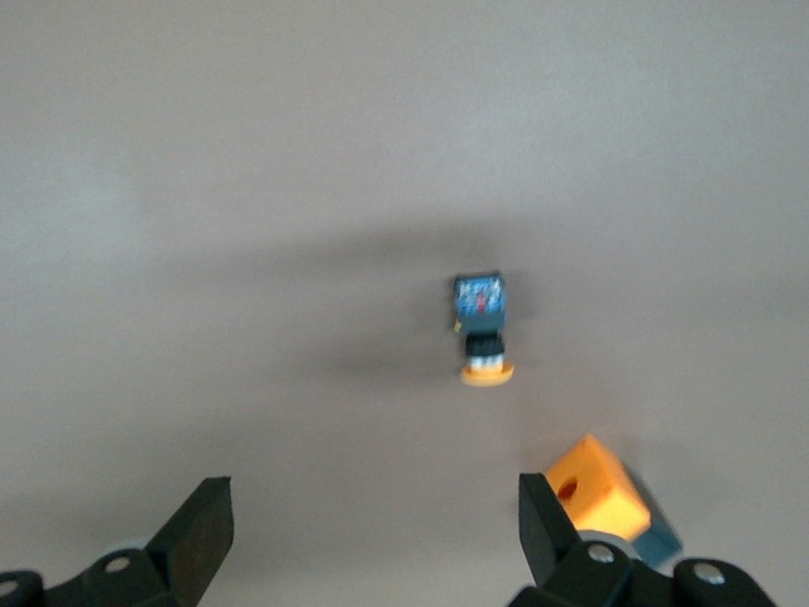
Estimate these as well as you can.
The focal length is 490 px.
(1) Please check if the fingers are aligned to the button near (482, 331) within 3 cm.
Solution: No.
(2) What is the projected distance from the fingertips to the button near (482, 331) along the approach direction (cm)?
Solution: 20.9 cm.
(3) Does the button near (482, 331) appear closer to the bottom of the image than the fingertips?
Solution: No.
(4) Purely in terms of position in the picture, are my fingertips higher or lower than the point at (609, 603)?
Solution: Higher.
